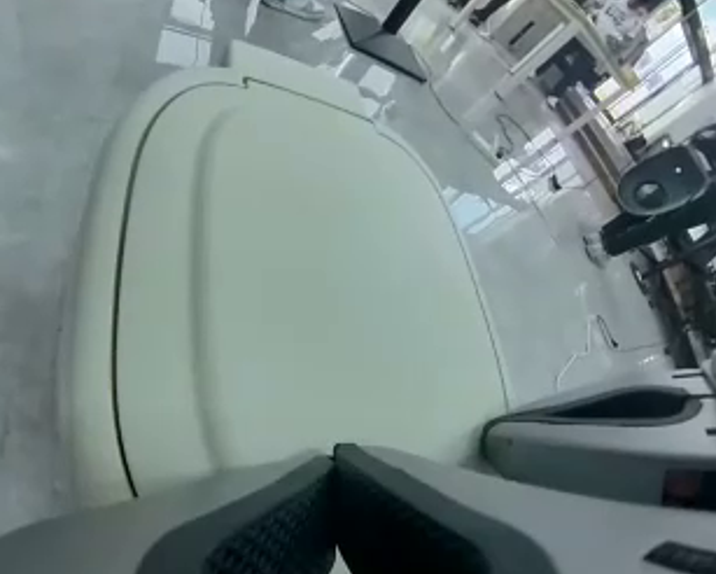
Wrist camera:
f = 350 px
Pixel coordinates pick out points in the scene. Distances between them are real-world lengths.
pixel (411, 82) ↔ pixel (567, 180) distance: 1.47 m
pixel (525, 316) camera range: 1.07 m
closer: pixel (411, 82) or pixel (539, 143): Pixel (411, 82)
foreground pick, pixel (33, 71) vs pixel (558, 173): Pixel (33, 71)
